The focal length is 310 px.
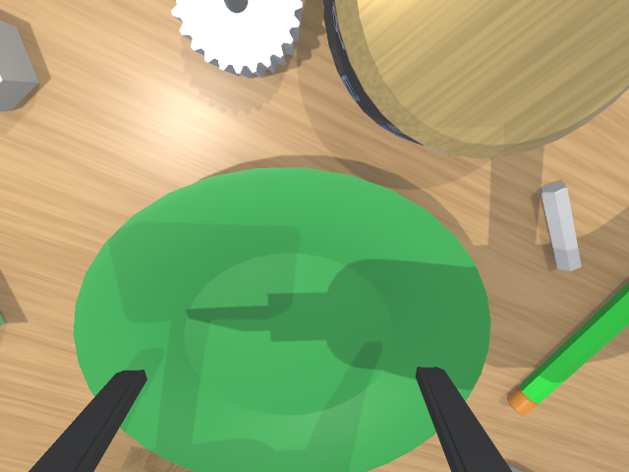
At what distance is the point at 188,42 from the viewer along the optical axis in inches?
3.78

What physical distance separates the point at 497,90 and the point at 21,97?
0.463 feet

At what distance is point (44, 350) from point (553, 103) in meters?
0.214

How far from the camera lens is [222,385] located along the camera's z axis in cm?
15.1

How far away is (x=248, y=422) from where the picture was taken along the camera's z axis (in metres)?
0.159

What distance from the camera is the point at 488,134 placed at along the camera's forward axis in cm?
7.7

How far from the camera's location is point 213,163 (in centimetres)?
11.1

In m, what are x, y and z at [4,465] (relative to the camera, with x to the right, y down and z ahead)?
(-0.176, 0.130, 0.174)

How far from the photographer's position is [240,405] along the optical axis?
15.7 centimetres

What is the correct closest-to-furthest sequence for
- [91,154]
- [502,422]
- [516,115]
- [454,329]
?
1. [516,115]
2. [91,154]
3. [454,329]
4. [502,422]

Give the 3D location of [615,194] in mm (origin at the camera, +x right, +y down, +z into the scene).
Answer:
(122, -17, 124)

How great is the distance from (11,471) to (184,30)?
0.836 feet

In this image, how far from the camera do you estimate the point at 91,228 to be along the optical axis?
0.119 metres

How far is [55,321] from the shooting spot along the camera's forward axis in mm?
136

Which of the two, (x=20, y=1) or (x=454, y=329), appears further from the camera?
(x=454, y=329)

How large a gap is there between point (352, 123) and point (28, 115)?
0.109 meters

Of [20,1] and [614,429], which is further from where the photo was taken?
[614,429]
